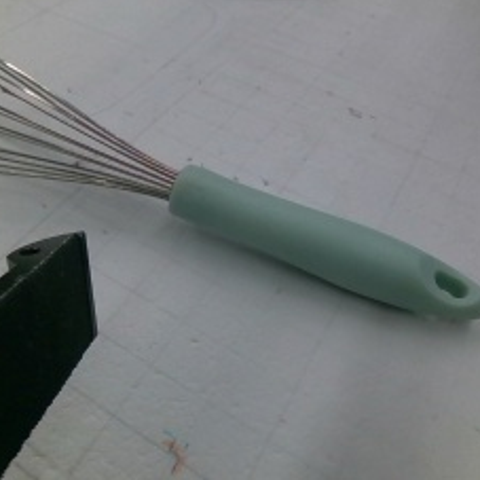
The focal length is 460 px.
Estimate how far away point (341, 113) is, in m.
0.25
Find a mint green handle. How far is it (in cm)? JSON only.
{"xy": [335, 248], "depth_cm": 17.2}
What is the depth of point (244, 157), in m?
0.23
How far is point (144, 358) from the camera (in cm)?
16.2
